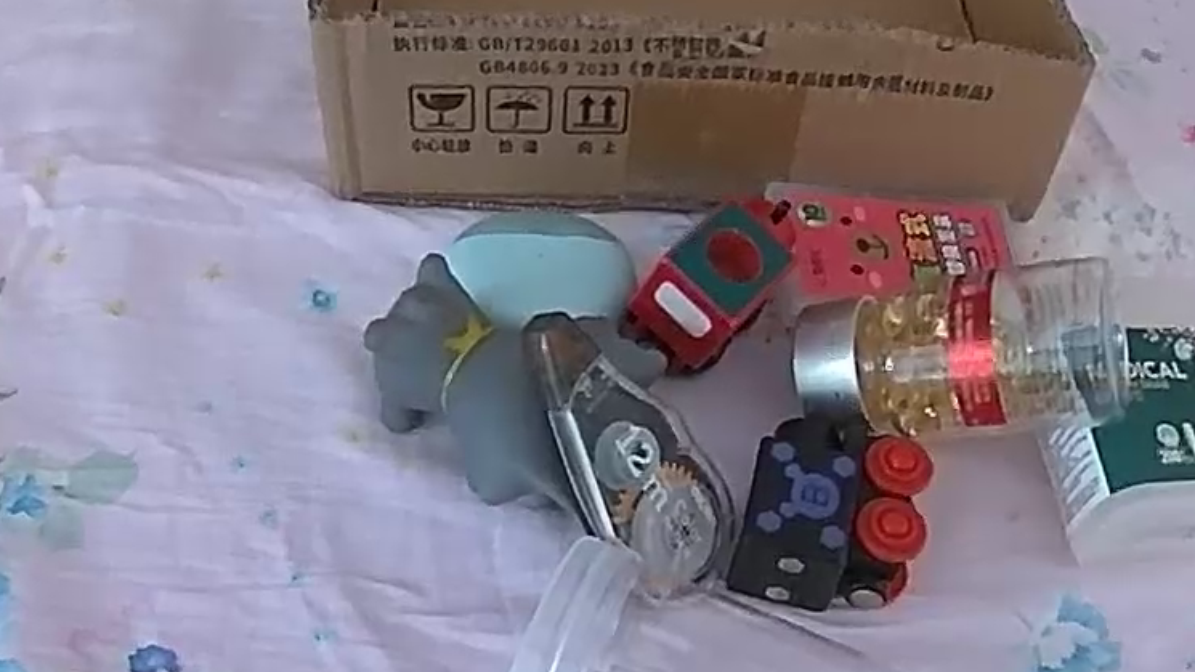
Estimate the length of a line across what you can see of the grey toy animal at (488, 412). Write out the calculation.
Real size ~ 6.9 cm
Edge pixels: (386, 314), (570, 491)
Apparent size = sqrt((570 - 386)**2 + (491 - 314)**2) = 255 px
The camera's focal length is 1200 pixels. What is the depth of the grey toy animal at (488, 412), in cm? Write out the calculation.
Distance from the camera = focal length * real size / apparent size = 1200 * 6.9 / 255 = 32.5 cm
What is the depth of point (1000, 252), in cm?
37.3
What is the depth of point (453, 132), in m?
0.375
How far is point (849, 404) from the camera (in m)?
0.323
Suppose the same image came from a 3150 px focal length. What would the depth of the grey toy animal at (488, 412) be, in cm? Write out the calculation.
Distance from the camera = focal length * real size / apparent size = 3150 * 6.9 / 255 = 85.2 cm
